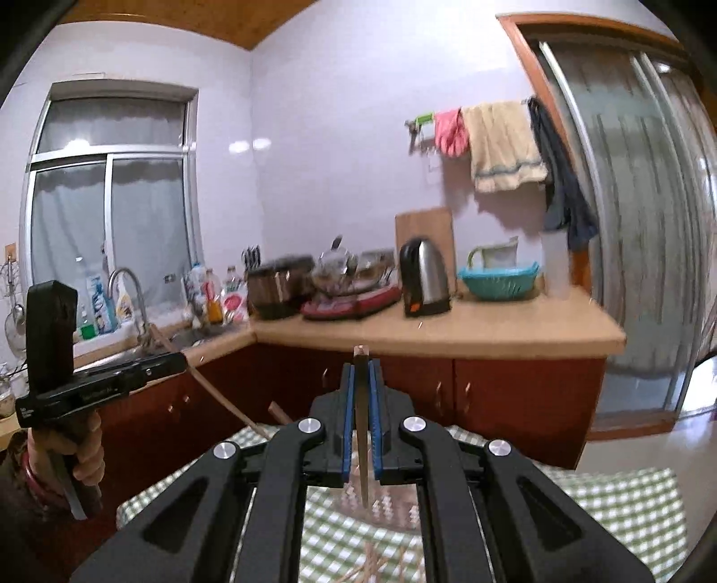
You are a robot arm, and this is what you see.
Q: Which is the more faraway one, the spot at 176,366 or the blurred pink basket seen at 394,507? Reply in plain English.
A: Seen from the camera, of the spot at 176,366 and the blurred pink basket seen at 394,507 the further one is the blurred pink basket seen at 394,507.
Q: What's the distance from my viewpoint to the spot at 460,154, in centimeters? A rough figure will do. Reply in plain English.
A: The spot at 460,154 sits 86 centimeters from the camera.
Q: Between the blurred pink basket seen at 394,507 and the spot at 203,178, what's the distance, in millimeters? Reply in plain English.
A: The spot at 203,178 lies at a distance from the blurred pink basket seen at 394,507 of about 1709 millimeters.
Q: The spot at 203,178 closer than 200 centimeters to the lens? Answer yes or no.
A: Yes
